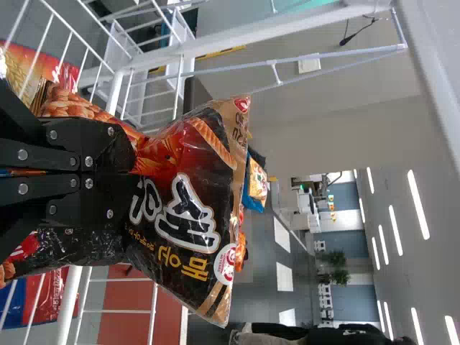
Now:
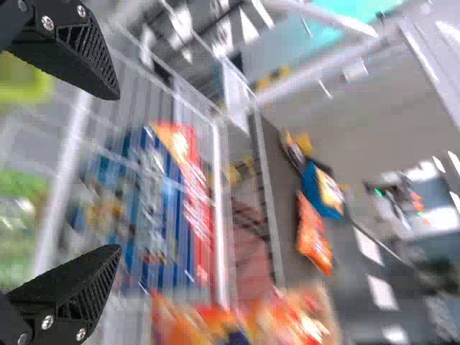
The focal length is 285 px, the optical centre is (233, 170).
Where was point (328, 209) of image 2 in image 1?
[253, 202]
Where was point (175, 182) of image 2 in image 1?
hidden
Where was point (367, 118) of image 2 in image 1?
[310, 116]
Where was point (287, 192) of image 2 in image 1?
hidden
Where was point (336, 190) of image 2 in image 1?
[264, 183]
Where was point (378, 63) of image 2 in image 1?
[333, 62]
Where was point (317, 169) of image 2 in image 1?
[251, 160]
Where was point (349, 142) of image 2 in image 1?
[288, 136]
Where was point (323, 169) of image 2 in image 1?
[256, 160]
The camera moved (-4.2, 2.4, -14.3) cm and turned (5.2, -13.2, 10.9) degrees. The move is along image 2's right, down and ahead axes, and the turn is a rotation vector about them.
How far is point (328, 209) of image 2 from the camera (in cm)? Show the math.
In image 1: (253, 202)
Lens distortion: small
Corrected for the turn = (253, 202) rotated by (-5.2, 13.2, -10.9) degrees = (330, 219)
Shift in y = 219 - 209 = 10 px
Pixels from centre = 219 - 170 = 49 px
Depth = (focal length × move down - pixels from centre × move ahead) / shift = (285 × 2.4 - 49 × (-14.3)) / 10 = (684 - (-700.7)) / 10 = 1384.7 / 10 = 138.5 cm
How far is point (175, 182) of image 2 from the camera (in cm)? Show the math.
In image 1: hidden, so can't triangulate
Estimated depth ≈ 44.7 cm
